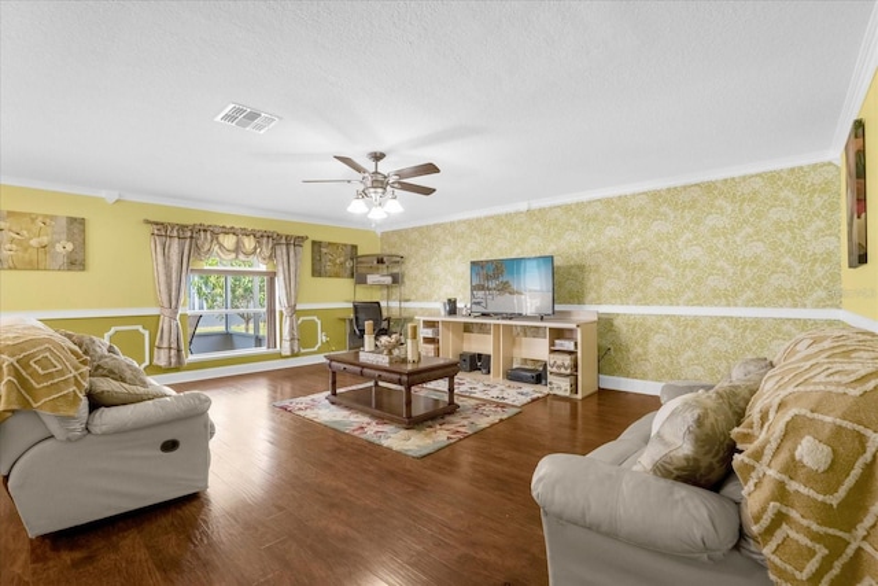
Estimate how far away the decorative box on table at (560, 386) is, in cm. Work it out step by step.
Opposite edges: (547, 385), (576, 385)
Actual span ≈ 31.8 cm
Span in pixels = 576 - 547 = 29 px
Focal length ≈ 420 px
Depth = focal length · actual span / span in pixels = 420 · 31.8 / 29 = 460.6 cm
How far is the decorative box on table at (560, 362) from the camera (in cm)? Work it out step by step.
Opposite edges: (547, 362), (576, 362)
Actual span ≈ 32.9 cm
Span in pixels = 576 - 547 = 29 px
Depth = focal length · actual span / span in pixels = 420 · 32.9 / 29 = 476.5 cm
